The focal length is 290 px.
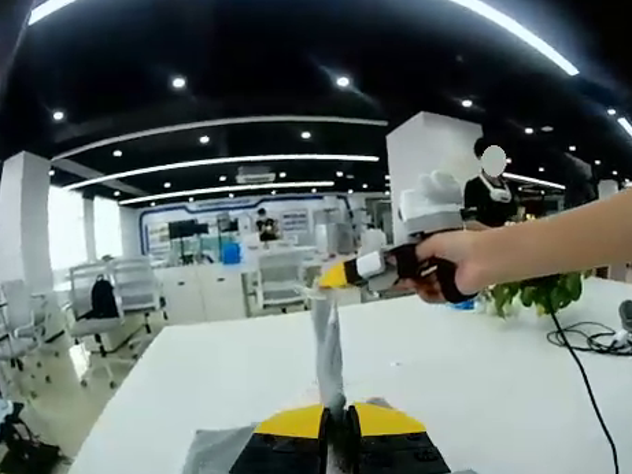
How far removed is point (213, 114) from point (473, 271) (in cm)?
413.2

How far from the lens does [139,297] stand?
239.5 cm

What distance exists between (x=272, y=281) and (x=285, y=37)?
2.45 meters

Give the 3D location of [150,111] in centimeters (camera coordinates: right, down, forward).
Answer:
(-223.4, -171.3, 315.9)

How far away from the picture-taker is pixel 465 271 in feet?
0.82

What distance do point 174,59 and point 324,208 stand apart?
396.4 cm

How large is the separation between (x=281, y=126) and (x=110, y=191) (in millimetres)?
4206

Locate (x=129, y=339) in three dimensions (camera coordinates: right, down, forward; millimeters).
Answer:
(-2265, 1107, 2789)

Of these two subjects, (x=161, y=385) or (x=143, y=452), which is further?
(x=161, y=385)

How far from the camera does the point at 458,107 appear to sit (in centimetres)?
353.1

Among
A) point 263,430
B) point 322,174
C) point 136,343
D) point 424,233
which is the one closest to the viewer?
point 263,430

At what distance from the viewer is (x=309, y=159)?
5.76 metres

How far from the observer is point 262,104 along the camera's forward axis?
3.61 metres

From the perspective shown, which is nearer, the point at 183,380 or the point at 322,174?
the point at 183,380

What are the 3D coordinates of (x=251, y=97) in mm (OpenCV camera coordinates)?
(-864, -1800, 3397)

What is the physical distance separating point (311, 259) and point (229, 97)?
2318 mm

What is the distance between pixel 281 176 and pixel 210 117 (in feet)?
7.95

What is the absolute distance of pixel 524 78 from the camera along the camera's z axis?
8.259 ft

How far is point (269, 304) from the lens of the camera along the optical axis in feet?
8.94

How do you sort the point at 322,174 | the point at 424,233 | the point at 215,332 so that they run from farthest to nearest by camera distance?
the point at 322,174 > the point at 215,332 > the point at 424,233

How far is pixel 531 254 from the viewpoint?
0.20m

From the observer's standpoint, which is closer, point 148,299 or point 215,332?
point 215,332

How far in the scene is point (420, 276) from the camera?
0.30 metres
